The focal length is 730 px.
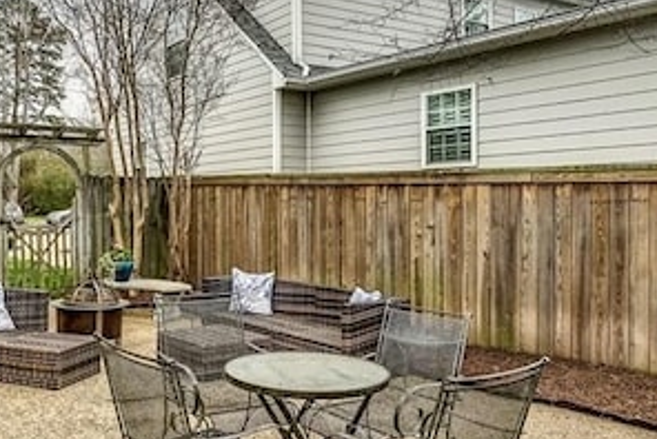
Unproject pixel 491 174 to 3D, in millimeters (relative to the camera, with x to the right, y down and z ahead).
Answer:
(1413, -399, 6770)

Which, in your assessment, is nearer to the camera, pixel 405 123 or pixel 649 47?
pixel 649 47

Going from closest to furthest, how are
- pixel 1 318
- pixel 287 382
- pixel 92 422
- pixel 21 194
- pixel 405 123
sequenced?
pixel 287 382
pixel 92 422
pixel 1 318
pixel 405 123
pixel 21 194

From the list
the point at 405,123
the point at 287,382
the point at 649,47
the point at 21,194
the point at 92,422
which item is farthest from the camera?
the point at 21,194

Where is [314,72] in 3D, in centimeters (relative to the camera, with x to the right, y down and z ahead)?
(-26, -225, 1124)

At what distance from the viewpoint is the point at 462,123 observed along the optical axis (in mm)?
9647

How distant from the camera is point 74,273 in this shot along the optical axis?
10039 millimetres

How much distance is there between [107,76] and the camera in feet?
30.1

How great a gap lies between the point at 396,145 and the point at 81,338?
5818mm

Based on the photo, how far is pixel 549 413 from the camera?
5318mm

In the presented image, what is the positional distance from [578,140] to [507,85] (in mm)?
1130

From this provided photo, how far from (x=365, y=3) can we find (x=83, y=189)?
18.8 feet

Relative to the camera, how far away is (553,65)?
8.67 metres

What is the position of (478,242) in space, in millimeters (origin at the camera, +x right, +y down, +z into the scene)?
(1319, 217, 6858)

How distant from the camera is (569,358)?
6.36 meters

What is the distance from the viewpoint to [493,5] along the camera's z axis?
1385cm

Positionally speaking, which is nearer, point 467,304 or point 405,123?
point 467,304

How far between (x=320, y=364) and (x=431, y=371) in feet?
2.80

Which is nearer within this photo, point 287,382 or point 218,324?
point 287,382

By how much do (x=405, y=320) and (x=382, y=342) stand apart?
0.18m

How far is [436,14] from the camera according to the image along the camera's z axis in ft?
43.8

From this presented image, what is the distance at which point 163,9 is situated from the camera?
950cm

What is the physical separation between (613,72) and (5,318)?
659 cm
